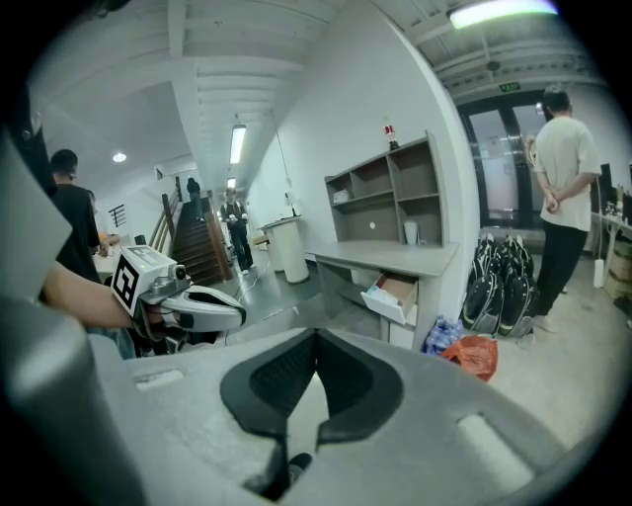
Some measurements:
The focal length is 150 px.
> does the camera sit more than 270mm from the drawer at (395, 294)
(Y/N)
Y
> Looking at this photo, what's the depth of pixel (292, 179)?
About 1981mm from the camera.
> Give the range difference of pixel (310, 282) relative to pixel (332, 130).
Pixel (310, 282) is 646mm farther back.
